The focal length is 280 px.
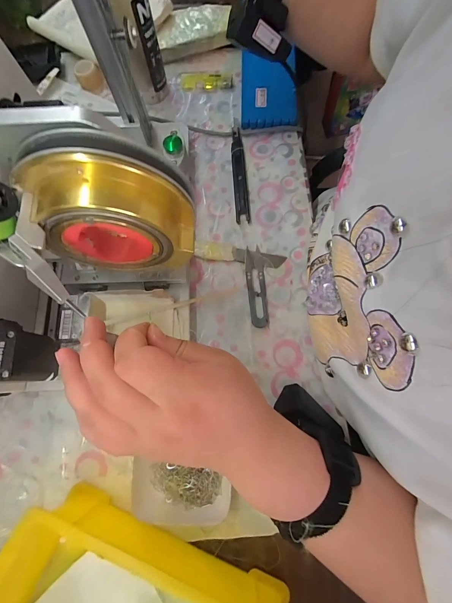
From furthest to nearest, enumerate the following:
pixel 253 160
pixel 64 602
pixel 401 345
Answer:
pixel 253 160 → pixel 64 602 → pixel 401 345

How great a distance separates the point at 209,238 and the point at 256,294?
9.3 centimetres

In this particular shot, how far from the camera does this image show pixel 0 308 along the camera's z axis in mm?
244

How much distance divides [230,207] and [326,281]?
0.525 ft

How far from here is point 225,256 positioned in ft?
1.146

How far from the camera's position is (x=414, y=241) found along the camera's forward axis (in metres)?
0.200

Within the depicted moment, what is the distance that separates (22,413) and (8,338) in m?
0.138

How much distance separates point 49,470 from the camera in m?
0.297

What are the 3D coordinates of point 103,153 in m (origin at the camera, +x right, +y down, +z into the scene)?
(-0.067, -0.081, 0.153)

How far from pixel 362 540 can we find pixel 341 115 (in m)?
1.110

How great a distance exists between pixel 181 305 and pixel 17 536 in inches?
9.18

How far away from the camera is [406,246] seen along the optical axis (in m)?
0.206

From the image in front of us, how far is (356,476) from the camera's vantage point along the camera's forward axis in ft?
0.689

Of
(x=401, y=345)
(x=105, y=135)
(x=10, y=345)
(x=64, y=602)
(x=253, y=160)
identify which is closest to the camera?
(x=105, y=135)

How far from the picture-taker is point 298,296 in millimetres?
339

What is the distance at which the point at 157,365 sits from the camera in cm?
14.9

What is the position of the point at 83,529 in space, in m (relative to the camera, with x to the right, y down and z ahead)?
(-0.115, 0.183, 0.226)

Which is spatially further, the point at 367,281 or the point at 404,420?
the point at 367,281

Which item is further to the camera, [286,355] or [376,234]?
[286,355]

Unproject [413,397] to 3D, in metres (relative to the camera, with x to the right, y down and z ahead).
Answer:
(0.124, 0.063, 0.185)

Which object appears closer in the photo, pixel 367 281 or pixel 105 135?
pixel 105 135

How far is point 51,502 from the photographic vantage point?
11.28 inches

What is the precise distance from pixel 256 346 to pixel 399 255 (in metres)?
0.174
